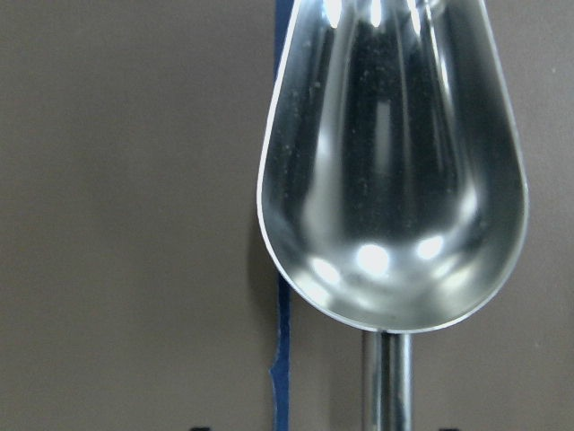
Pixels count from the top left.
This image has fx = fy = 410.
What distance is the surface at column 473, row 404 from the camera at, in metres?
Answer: approximately 0.199 metres
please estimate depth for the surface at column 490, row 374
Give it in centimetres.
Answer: approximately 19.8 centimetres
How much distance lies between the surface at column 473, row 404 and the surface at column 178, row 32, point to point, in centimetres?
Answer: approximately 22.3 centimetres
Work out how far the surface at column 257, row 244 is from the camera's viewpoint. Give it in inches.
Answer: approximately 7.7 inches
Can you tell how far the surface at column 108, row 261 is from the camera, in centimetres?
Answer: approximately 19.3 centimetres
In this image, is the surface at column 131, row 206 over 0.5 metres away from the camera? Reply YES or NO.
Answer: NO
